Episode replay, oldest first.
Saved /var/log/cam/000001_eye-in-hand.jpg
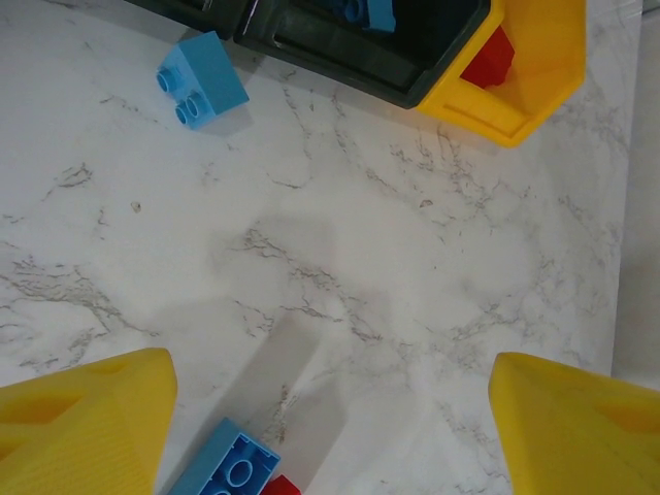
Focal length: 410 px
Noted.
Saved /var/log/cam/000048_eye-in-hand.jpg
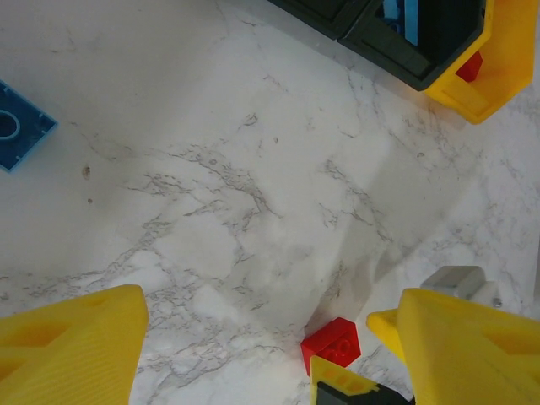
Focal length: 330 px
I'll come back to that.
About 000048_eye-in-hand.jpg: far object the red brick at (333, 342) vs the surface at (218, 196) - The red brick at (333, 342)
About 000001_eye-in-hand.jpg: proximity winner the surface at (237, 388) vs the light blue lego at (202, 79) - The light blue lego at (202, 79)
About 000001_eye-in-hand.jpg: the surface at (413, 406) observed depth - 30 cm
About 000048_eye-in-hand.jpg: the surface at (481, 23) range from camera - 28 cm
